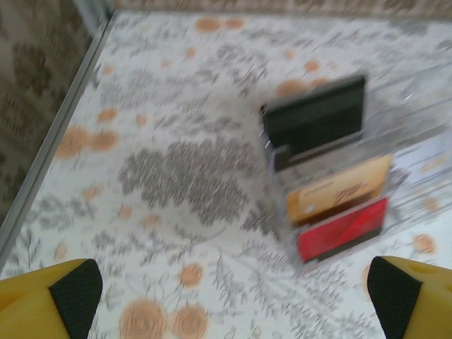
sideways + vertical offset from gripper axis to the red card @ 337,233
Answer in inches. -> right: 3.5 in; down: 3.0 in
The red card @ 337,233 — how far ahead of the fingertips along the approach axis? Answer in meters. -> 0.115 m
